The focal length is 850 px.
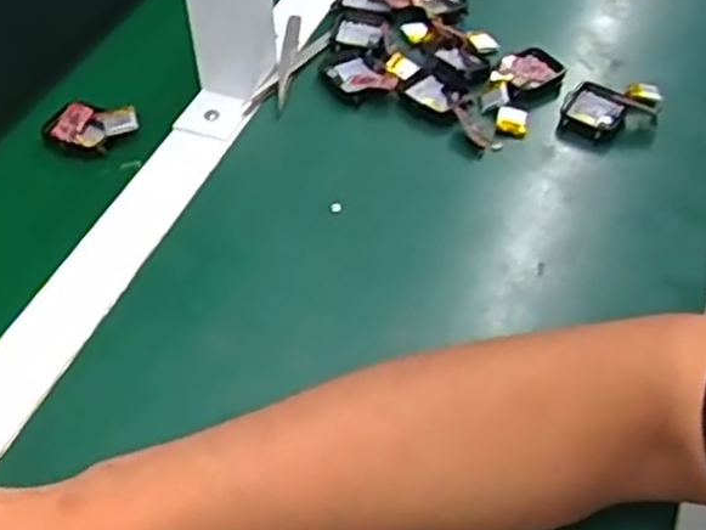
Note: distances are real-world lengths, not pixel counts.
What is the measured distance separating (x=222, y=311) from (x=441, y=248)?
0.422 feet

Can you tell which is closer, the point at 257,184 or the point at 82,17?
the point at 257,184

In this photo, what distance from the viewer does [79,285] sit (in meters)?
0.48

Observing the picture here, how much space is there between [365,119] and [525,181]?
11.2 centimetres

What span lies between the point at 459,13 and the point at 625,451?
38.2 centimetres

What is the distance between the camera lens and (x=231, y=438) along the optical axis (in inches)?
13.19

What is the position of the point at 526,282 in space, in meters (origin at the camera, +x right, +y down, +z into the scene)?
(0.097, 0.010, 0.469)

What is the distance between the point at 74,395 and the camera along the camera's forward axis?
0.43 m

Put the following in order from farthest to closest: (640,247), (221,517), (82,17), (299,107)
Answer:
1. (82,17)
2. (299,107)
3. (640,247)
4. (221,517)

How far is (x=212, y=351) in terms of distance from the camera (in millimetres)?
439

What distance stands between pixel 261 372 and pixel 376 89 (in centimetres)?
21.7

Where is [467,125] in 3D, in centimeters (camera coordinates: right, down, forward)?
(7.3, -8.8, 53.7)

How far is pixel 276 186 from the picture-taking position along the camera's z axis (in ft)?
1.68

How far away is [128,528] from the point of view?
0.31 metres

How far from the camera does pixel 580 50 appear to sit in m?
0.59

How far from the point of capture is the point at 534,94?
0.56 m

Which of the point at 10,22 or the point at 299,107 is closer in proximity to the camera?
the point at 299,107

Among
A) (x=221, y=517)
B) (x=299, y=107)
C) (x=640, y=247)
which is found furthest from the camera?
(x=299, y=107)

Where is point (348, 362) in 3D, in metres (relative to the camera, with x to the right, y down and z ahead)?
(-0.002, 0.050, 0.437)

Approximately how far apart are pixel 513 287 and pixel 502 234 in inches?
1.49

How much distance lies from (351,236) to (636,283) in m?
0.16

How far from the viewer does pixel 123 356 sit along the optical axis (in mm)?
439

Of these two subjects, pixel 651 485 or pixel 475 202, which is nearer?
pixel 651 485
